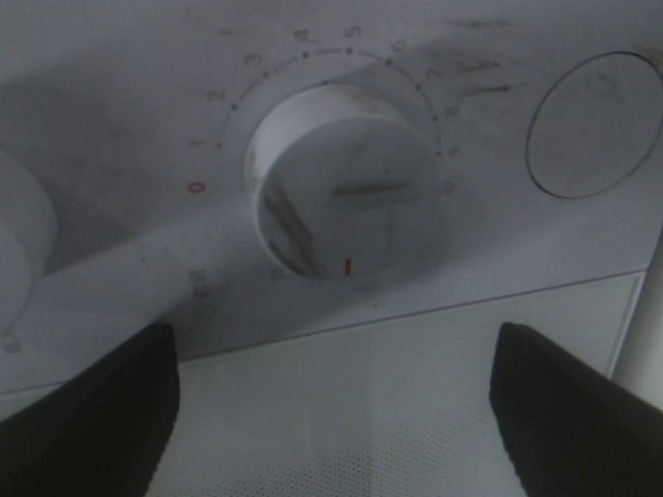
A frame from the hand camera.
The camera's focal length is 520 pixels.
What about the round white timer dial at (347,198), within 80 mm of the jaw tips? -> yes
